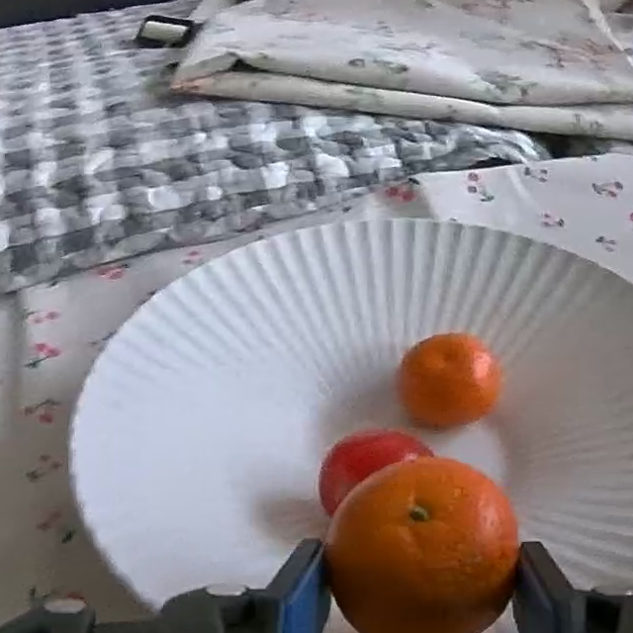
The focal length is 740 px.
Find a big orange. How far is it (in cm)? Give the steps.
Location: (423, 542)
Edges: (326, 554), (516, 554)
Span in the image = 516 − 326 = 190 px
True span ≈ 3.5 cm
Depth = focal length × true span ÷ span in the image = 740 × 3.5 ÷ 190 = 13.6 cm
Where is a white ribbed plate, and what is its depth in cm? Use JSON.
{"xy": [215, 404], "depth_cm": 25.1}
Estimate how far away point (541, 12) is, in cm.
50.8
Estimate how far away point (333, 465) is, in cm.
21.7
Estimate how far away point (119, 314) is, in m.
0.318
